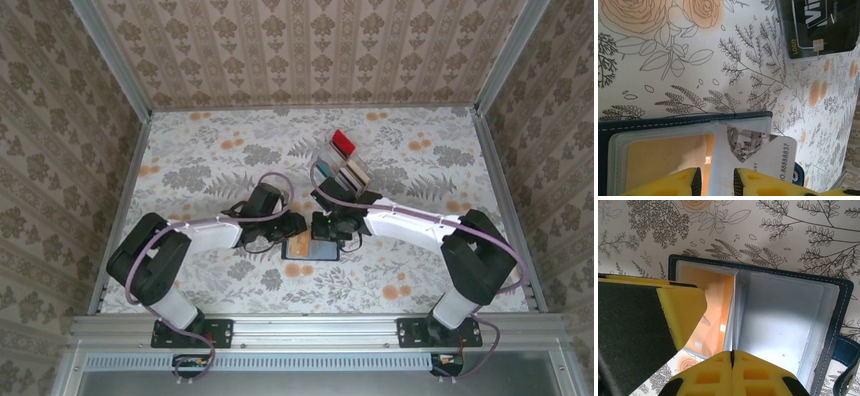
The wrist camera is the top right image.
measured depth of the orange card @ column 667, row 160 - 0.098 meters
finger-to-white card @ column 763, row 151 gap - 0.029 meters
the orange card @ column 667, row 160 left or right of hand - Left
gripper-frame vertical shift to the orange card @ column 667, row 160 - 0.004 meters up
